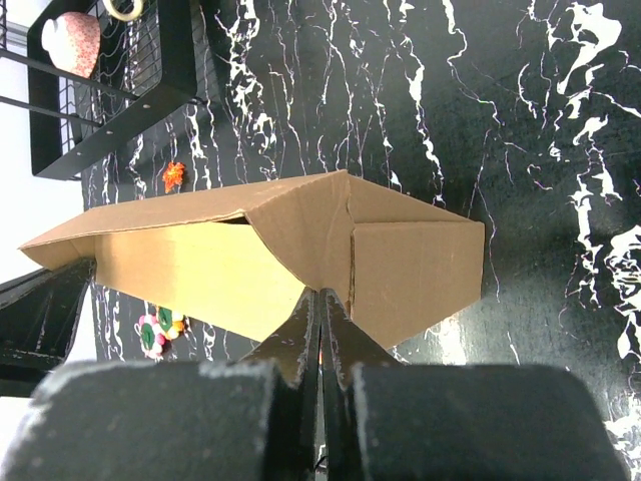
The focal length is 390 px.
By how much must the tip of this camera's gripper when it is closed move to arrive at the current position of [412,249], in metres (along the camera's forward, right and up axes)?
(0.055, 0.047, 0.017)

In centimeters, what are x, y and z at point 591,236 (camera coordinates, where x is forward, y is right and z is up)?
(25.9, 17.8, 0.5)

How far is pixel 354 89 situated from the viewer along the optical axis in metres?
0.371

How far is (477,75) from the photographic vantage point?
30.1 cm

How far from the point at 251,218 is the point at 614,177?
0.248 m

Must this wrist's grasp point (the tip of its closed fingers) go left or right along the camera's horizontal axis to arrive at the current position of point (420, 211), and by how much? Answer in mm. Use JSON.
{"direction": "right", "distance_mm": 54}

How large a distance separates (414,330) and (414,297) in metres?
0.020

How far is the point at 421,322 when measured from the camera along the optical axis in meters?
0.225

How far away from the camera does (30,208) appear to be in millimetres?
728

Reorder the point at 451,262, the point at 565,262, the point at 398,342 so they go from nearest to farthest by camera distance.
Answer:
the point at 398,342, the point at 451,262, the point at 565,262

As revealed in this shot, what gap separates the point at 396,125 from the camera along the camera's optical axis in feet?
1.133

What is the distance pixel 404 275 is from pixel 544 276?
0.457 feet

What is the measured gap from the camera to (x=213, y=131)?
0.506 m

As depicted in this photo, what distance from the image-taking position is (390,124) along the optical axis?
34.9cm

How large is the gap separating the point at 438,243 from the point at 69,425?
217 mm

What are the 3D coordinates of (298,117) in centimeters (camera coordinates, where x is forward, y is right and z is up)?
(41.5, -2.7, 13.5)

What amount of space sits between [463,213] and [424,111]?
9.3cm

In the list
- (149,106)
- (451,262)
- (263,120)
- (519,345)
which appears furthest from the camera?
(149,106)

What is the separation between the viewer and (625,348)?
250 mm

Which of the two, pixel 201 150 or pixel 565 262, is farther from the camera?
pixel 201 150

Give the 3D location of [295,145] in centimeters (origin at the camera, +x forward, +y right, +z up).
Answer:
(42.0, -3.1, 10.6)

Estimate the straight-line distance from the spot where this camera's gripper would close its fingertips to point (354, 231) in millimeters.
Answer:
32

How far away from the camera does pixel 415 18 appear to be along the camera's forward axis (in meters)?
0.330

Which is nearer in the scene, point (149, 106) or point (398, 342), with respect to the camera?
point (398, 342)

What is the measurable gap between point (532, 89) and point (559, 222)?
3.82 inches

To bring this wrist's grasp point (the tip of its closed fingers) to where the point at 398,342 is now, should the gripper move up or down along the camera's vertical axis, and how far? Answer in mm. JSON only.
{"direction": "down", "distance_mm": 32}

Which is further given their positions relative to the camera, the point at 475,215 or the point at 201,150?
the point at 201,150
